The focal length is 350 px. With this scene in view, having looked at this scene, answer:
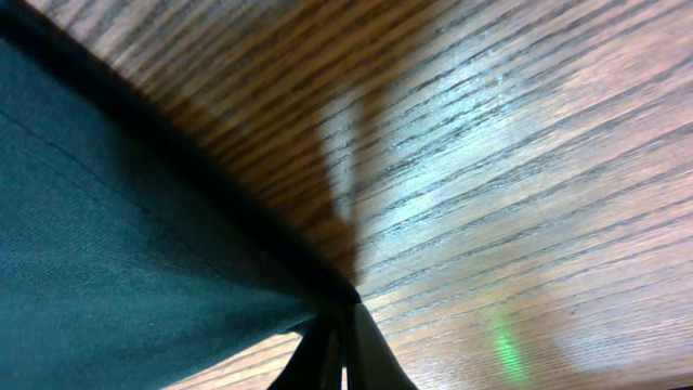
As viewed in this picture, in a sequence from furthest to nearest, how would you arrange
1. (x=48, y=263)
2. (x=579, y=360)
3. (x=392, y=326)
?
1. (x=579, y=360)
2. (x=392, y=326)
3. (x=48, y=263)

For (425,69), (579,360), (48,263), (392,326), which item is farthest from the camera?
(579,360)

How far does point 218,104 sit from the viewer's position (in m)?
0.064

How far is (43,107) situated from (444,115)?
0.072 metres

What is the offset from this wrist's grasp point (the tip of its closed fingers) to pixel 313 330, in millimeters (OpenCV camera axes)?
(-6, -6, -21)

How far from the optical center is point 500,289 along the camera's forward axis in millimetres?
110

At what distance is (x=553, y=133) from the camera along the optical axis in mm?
70

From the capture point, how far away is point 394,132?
0.069 metres

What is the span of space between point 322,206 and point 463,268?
4.7 centimetres

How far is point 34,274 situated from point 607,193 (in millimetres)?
141

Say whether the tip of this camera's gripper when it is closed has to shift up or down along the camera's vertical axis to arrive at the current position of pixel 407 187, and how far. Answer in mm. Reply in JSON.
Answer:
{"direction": "up", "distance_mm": 36}

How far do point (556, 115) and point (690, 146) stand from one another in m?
0.033

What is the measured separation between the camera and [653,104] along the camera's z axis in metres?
0.066

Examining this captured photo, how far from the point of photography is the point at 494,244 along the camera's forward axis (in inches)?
3.69

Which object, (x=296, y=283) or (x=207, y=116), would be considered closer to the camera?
(x=207, y=116)

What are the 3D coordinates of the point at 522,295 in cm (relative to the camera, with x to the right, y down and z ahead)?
(5.7, 3.3, 11.2)

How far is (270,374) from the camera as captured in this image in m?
0.152

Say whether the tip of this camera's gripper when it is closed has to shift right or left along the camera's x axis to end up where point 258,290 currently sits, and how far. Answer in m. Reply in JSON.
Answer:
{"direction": "left", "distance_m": 0.023}

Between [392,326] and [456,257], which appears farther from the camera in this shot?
[392,326]

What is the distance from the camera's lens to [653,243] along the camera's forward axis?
0.095 metres

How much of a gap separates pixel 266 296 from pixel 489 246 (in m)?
0.063

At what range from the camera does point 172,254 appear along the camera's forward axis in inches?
3.40

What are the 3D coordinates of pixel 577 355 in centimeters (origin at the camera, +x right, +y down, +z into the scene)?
(9.9, 6.9, 14.7)

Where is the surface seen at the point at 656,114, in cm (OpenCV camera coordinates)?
(6.1, -1.5, 6.7)

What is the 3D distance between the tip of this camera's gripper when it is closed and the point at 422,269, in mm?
27

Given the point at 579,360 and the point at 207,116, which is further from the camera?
the point at 579,360

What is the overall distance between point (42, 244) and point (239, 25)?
0.071m
